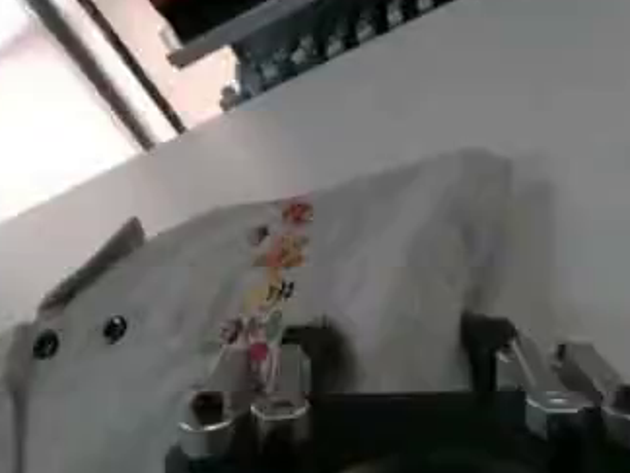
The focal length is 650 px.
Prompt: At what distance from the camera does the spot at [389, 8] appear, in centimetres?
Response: 131.3

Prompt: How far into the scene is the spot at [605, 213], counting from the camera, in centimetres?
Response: 23.5

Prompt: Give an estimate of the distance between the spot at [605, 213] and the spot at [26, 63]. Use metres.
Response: 2.386

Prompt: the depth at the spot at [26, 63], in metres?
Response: 2.275

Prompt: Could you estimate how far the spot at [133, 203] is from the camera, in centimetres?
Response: 54.9

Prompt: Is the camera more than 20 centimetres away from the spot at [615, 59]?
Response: Yes

